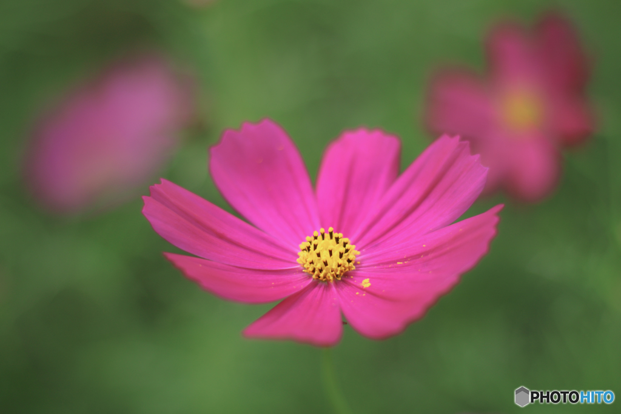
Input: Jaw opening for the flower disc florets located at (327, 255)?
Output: 1.3 cm
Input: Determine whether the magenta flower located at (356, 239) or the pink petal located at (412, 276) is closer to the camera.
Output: the pink petal
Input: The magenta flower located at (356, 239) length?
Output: 7.0 cm
